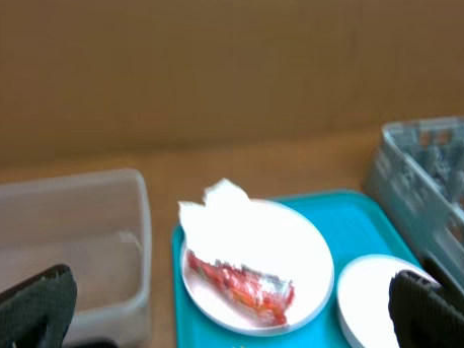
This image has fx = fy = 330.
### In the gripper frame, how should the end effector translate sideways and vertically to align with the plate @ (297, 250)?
0.084 metres right, then 0.218 metres down

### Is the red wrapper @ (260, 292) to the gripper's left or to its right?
right

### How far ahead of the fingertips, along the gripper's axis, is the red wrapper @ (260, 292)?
0.199 metres

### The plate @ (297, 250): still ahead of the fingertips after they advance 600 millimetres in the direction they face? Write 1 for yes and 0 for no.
0

